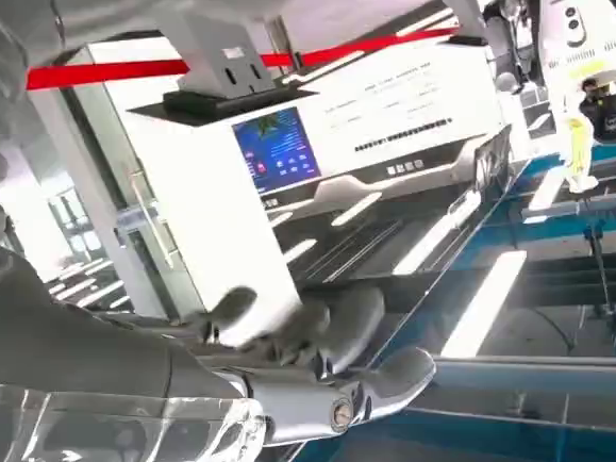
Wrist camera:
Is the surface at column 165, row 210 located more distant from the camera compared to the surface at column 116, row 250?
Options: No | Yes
No
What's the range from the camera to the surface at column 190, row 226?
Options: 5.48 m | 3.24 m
3.24 m
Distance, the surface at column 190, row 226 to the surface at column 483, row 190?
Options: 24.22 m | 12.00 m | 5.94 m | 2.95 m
2.95 m
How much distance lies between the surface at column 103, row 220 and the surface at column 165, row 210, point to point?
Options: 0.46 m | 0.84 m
0.84 m
